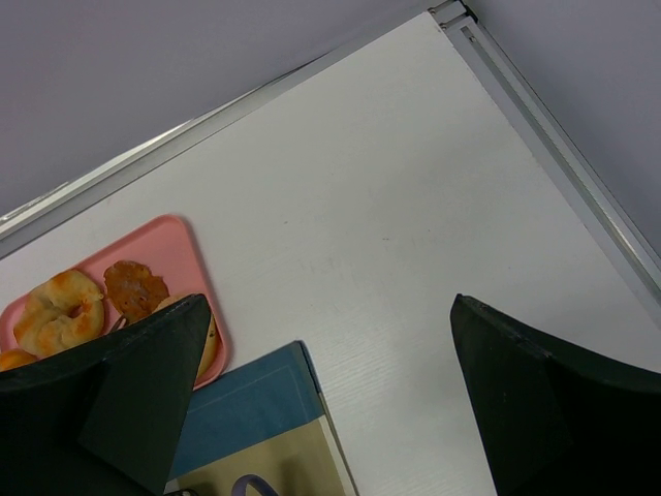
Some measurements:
range to the spot at (x=168, y=284): 50.4 centimetres.
the worktop at (x=392, y=207)/the spot at (x=451, y=404) closer to camera: The spot at (x=451, y=404).
depth order the spot at (x=515, y=405) vs the spot at (x=441, y=230) - farther: The spot at (x=441, y=230).
the spot at (x=16, y=150) z-depth: 50.0 centimetres.
